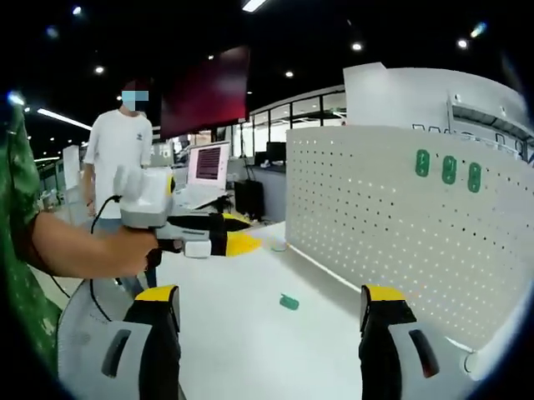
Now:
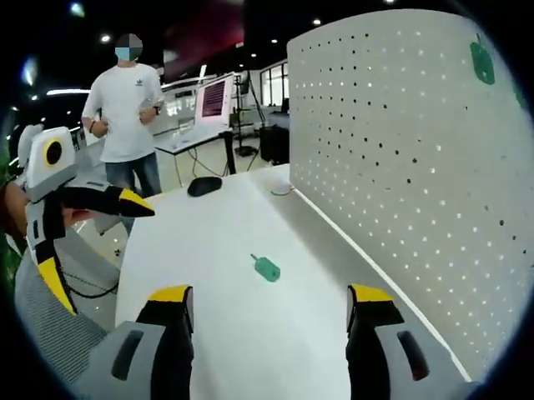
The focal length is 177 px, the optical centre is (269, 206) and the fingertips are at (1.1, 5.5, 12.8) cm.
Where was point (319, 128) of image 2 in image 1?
[313, 204]
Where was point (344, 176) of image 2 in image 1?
[332, 237]
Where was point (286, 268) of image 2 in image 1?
[303, 301]
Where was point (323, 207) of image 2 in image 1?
[317, 258]
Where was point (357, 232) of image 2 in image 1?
[351, 275]
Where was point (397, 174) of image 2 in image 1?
[371, 235]
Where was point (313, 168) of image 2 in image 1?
[307, 231]
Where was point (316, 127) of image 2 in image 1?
[310, 203]
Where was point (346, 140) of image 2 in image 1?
[333, 214]
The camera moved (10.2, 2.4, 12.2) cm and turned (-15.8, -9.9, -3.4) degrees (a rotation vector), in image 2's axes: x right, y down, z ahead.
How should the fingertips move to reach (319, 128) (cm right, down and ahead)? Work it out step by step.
Same point in image 1: (313, 204)
Lens distortion: too large to triangulate
Estimated depth ≈ 28.4 cm
Right of the camera ≈ 8.9 cm
Down from the camera ≈ -13.9 cm
Offset = (right, down, depth) − fingertips = (8.9, -13.9, 28.4) − (1.1, 5.5, 12.8) = (7.8, -19.4, 15.6) cm
Is that point where the fingertips would close? no
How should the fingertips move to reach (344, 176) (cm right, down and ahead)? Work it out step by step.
Same point in image 1: (332, 237)
Lens distortion: small
With the camera's turn undone = (332, 237) rotated by (15.8, 9.9, 3.4) degrees = (367, 193)
Disparity in x = 367 − 344 = 23 px
Pixels from centre = 367 − 269 = 98 px
Depth = (focal length × move right − pixels from centre × move ahead) ÷ disparity = (177 × 10.2 − 98 × 12.2) ÷ 23 = (1805.4 − 1195.6) ÷ 23 = 609.8 ÷ 23 = 26.5 cm
Right of the camera ≈ 12.0 cm
Down from the camera ≈ -4.9 cm
Offset = (right, down, depth) − fingertips = (12.0, -4.9, 26.5) − (1.1, 5.5, 12.8) = (10.9, -10.4, 13.7) cm
Is that point where the fingertips would close? no
